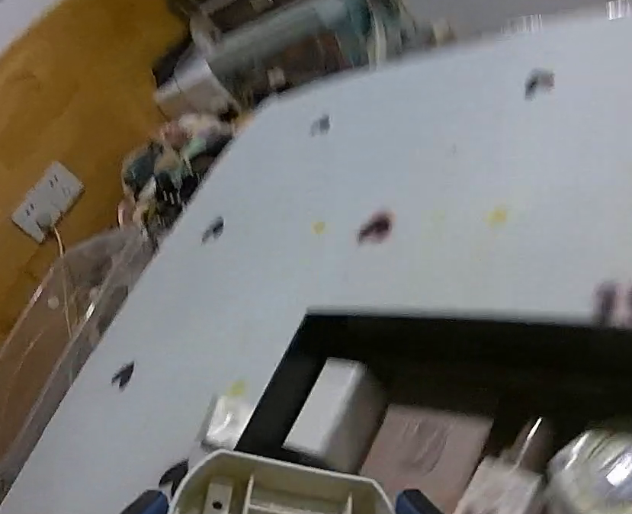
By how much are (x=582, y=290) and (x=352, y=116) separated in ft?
1.170

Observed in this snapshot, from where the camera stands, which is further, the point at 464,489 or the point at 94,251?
the point at 94,251

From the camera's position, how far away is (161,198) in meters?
1.033

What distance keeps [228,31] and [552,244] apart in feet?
3.447

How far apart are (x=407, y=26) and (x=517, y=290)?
3.392ft

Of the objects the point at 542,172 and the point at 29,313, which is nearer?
the point at 542,172

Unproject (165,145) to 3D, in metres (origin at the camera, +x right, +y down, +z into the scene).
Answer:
(-0.330, -0.256, 1.222)

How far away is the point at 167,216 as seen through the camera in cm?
99.8

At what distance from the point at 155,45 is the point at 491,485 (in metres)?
1.383

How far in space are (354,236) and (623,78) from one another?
0.847 feet

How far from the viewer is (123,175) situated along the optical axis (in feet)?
3.818

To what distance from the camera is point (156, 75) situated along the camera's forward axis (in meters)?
1.338

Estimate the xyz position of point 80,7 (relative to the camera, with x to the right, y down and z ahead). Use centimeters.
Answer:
(-54.7, -62.7, 119.7)

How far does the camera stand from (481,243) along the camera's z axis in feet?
1.182

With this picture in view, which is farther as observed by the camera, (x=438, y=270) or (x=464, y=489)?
(x=438, y=270)

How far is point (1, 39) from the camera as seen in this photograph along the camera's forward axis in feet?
3.457

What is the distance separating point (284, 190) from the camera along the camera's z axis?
1.835ft

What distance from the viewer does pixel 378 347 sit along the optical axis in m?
0.291

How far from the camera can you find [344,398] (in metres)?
0.273

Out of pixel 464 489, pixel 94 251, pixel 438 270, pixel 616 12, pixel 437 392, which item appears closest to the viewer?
pixel 464 489

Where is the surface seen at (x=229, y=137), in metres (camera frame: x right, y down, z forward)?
(-0.173, -0.248, 1.142)

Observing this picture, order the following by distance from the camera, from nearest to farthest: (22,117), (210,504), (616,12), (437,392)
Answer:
(210,504) < (437,392) < (616,12) < (22,117)

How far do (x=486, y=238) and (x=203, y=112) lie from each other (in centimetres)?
103.1
